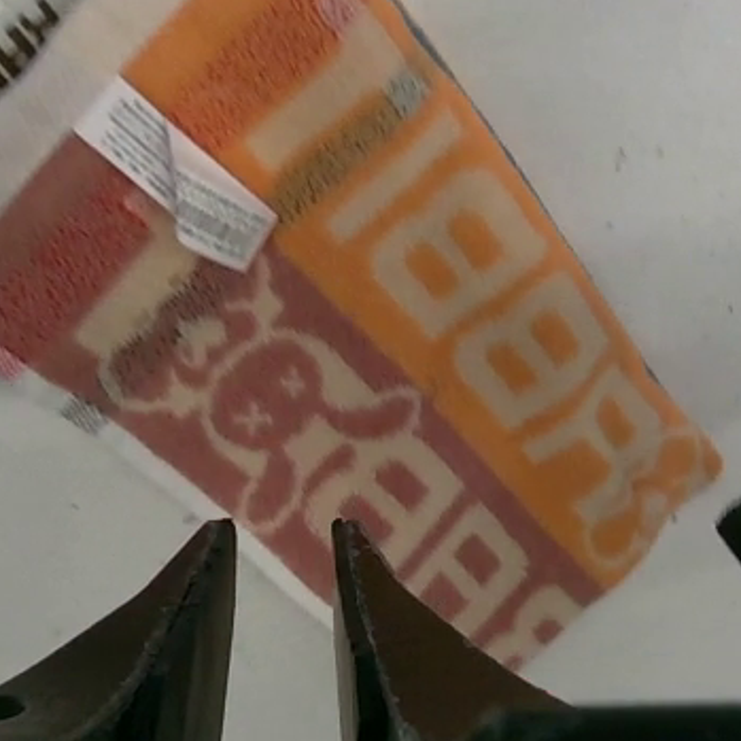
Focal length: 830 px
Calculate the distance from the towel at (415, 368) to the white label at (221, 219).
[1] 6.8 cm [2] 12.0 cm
[1]
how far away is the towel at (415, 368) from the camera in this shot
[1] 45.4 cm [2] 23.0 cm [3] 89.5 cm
[2]
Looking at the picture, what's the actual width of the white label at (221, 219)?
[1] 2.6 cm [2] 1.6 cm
[2]
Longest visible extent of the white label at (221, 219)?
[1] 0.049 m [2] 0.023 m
[1]
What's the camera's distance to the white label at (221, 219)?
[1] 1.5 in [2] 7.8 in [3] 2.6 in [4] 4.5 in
[2]
